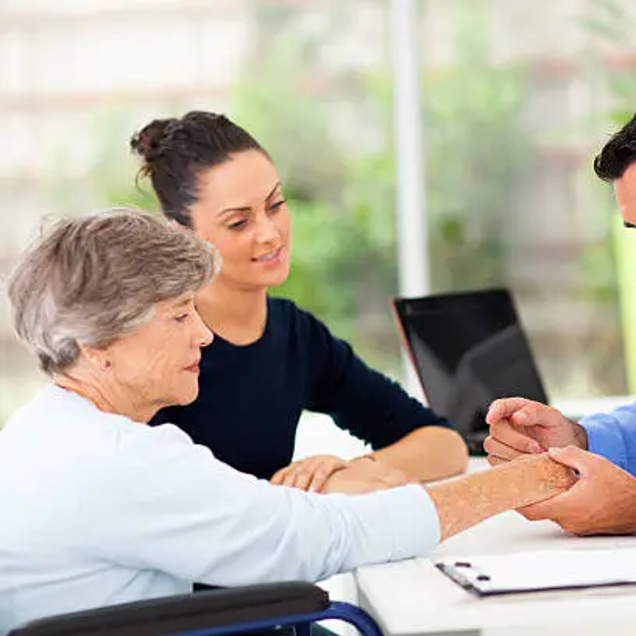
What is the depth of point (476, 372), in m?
4.10
